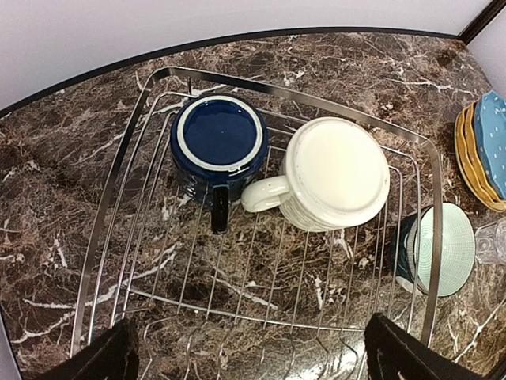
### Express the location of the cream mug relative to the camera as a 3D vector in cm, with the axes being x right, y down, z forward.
7.0, -0.4, 21.7

